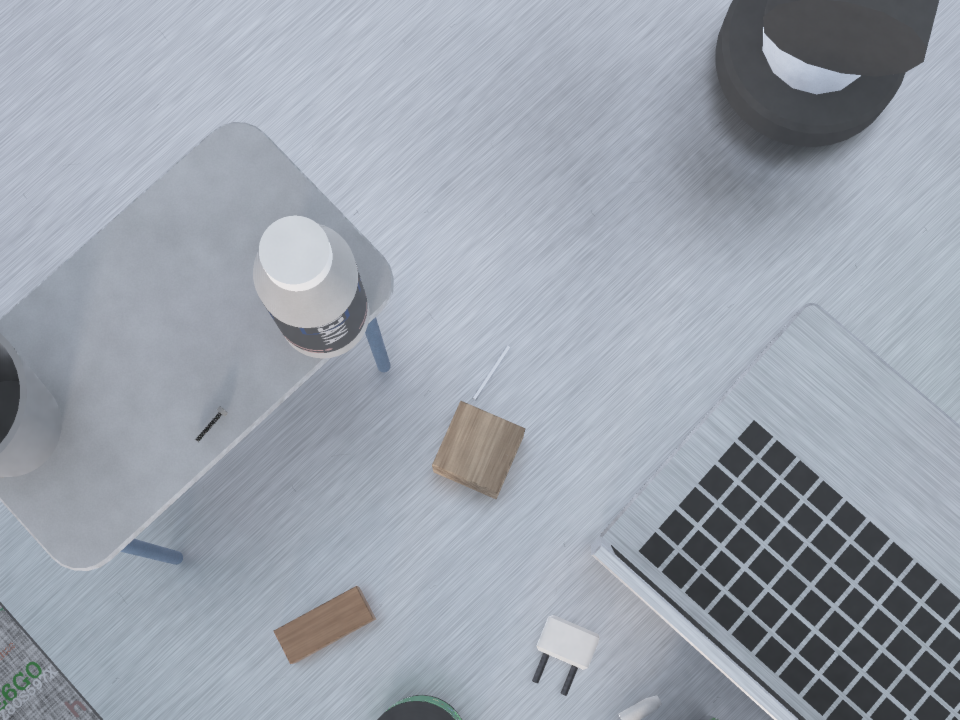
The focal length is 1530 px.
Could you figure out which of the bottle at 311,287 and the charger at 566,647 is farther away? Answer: Farther: the charger
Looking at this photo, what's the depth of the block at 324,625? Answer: Approximately 93 centimeters.
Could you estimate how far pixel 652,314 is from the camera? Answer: 99 centimeters from the camera.
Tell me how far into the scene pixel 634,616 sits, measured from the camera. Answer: Estimated at 96 centimeters.
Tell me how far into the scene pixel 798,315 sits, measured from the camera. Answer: I'd say 98 centimeters.
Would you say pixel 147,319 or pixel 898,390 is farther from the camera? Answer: Pixel 898,390.
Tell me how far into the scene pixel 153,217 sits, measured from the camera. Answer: It's about 78 centimeters away.
